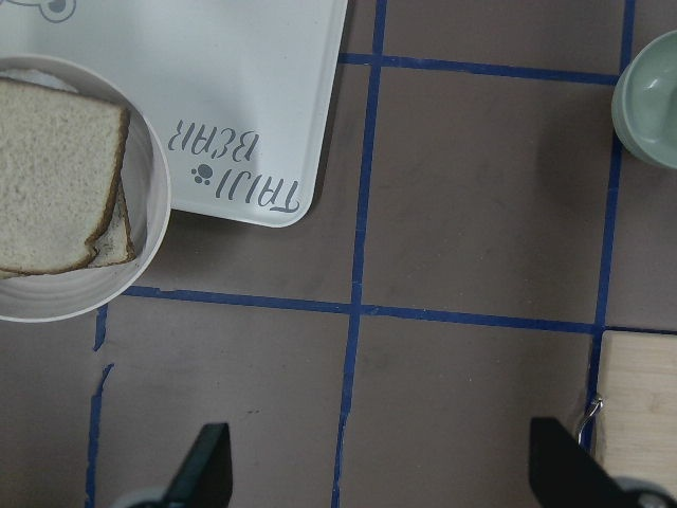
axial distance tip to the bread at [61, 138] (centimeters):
19.6
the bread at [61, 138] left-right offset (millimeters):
left by 207
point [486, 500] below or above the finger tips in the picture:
below
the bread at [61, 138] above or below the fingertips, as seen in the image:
above
